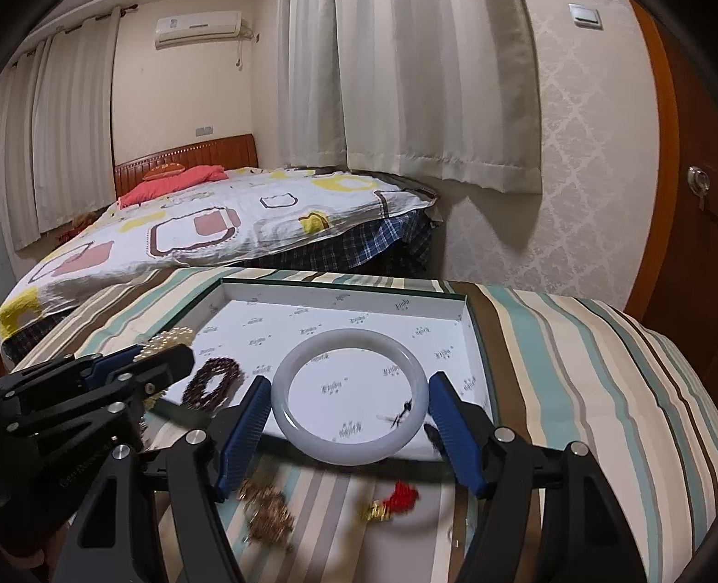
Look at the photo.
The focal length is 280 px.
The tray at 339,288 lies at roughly 34.2 cm from the camera.
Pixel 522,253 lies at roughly 74.9 cm from the camera.
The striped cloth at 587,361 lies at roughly 24.8 cm from the camera.
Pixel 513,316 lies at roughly 32.4 cm from the camera.
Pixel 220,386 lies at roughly 23.2 cm from the camera.
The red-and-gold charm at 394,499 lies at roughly 14.1 cm from the camera.
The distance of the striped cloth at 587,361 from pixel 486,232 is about 66.5 cm.
